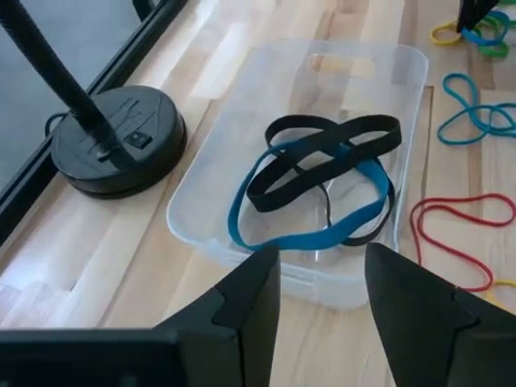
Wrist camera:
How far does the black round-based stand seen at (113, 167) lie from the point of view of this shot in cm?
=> 30.9
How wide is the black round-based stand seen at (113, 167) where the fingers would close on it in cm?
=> 11.5
